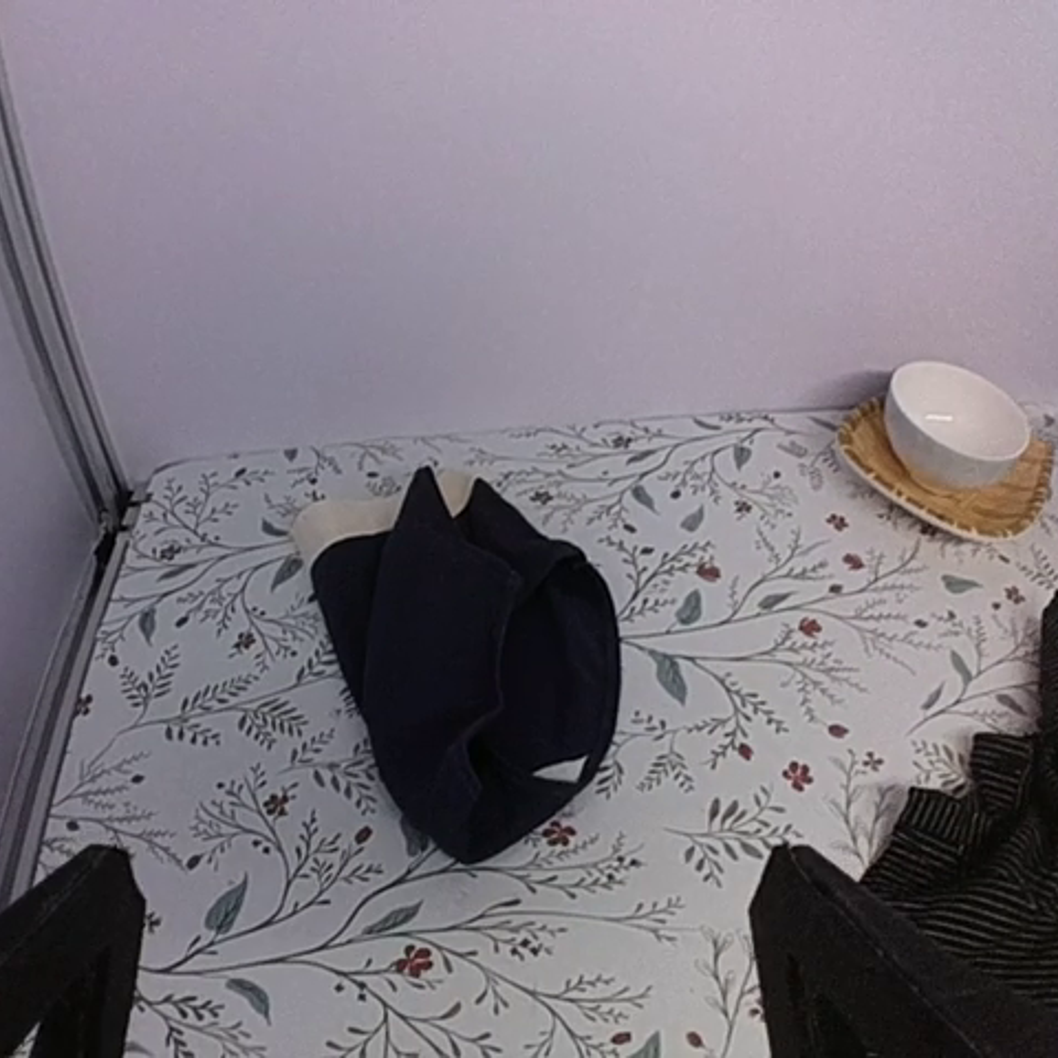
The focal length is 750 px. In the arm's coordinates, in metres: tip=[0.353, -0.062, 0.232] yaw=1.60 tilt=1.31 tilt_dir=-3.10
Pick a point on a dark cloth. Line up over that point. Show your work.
Dark cloth: pixel (474, 627)
Where the gripper would land: below the image
Offset right in the image ≈ 0.005 m
Offset up in the image ≈ 0.234 m
Image right, in the arm's axes = (cos(yaw), sin(yaw)) = (cos(1.60), sin(1.60)) = (-0.029, 1.000)
Image up, in the arm's axes = (-sin(yaw), cos(yaw)) = (-1.000, -0.029)
Move = offset right * image right + offset up * image up = 0.005 * (-0.029, 1.000) + 0.234 * (-1.000, -0.029) = (-0.234, -0.002) m
New position = tip + move = (0.353, -0.062) + (-0.234, -0.002) = (0.119, -0.064) m
Distance to move = sqrt((-0.234)^2 + (-0.002)^2) = 0.234 m
Lined up before the move (within 0.02 m)? 0.234 >= 0.02, so no
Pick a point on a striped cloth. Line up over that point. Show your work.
Striped cloth: pixel (1028, 871)
Where the gripper would land: below the image
Offset right in the image ≈ 0.260 m
Offset up in the image ≈ 0.047 m
Image right, in the arm's axes = (cos(yaw), sin(yaw)) = (cos(1.60), sin(1.60)) = (-0.029, 1.000)
Image up, in the arm's axes = (-sin(yaw), cos(yaw)) = (-1.000, -0.029)
Move = offset right * image right + offset up * image up = 0.260 * (-0.029, 1.000) + 0.047 * (-1.000, -0.029) = (-0.055, 0.259) m
New position = tip + move = (0.353, -0.062) + (-0.055, 0.259) = (0.298, 0.197) m
Distance to move = sqrt((-0.055)^2 + 0.259^2) = 0.265 m
Lined up before the move (within 0.02 m)? 0.265 >= 0.02, so no
